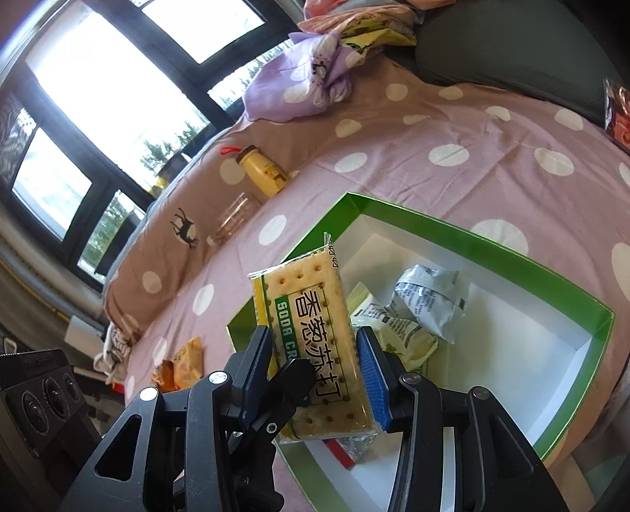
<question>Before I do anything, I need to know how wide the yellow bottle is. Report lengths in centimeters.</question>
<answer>6.3 cm</answer>
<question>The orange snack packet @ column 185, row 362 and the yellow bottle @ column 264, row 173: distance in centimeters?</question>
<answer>41.5 cm</answer>
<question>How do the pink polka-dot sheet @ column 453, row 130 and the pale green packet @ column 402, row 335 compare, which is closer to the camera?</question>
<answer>the pale green packet</answer>
